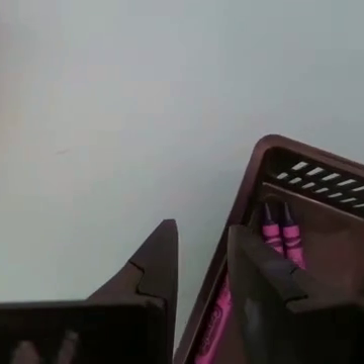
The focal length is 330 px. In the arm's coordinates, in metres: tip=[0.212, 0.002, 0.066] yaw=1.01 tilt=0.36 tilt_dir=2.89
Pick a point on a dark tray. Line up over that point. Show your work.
Dark tray: pixel (352, 227)
Going straight down, the gripper lands at: (206, 214)
Offset right in the picture ≈ 0.077 m
Offset up in the picture ≈ -0.006 m
Picture right, in the arm's axes = (cos(yaw), sin(yaw)) = (cos(1.01), sin(1.01)) = (0.532, 0.847)
Picture up, in the arm's axes = (-sin(yaw), cos(yaw)) = (-0.847, 0.532)
Move = offset right × picture right + offset up × picture up = 0.077 × (0.532, 0.847) + (-0.006) × (-0.847, 0.532) = (0.046, 0.062) m
New position = tip + move = (0.212, 0.002) + (0.046, 0.062) = (0.258, 0.064) m
Distance to move = √(0.046² + 0.062²) = 0.077 m
Lined up to begin with (within 0.02 m)? 0.077 ≥ 0.02, so no
